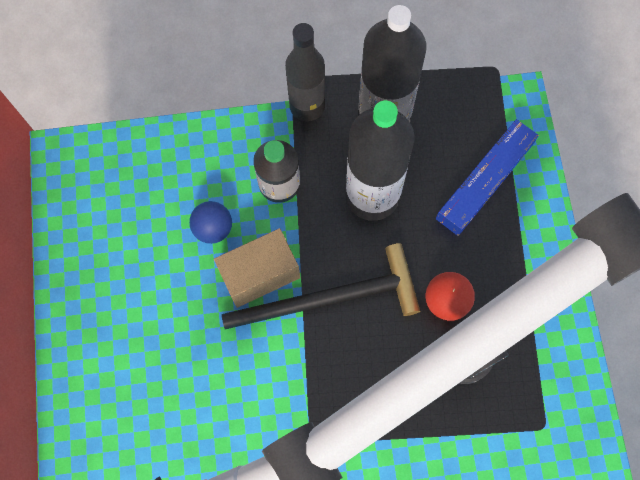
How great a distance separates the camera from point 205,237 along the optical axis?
1257 millimetres

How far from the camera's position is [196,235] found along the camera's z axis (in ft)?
4.14

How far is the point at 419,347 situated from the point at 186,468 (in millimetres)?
393

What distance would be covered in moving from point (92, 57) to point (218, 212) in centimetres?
102.1

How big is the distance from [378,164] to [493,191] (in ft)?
0.94

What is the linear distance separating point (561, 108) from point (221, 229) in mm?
1122

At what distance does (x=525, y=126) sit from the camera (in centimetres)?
131.6

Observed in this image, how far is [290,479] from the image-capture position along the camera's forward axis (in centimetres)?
85.9

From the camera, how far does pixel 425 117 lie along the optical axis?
1362 mm

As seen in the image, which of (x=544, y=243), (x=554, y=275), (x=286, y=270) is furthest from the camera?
(x=544, y=243)

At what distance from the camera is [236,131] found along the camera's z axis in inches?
53.52

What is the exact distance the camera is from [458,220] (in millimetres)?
1271

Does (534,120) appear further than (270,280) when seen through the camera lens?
Yes

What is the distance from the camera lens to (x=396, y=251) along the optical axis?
126.9 centimetres

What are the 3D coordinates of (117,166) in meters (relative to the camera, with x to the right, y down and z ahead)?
(-0.333, -0.121, 1.344)

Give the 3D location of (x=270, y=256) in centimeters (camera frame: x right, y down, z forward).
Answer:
(-7.4, 2.5, 121.8)

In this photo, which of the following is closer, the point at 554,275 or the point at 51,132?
the point at 554,275
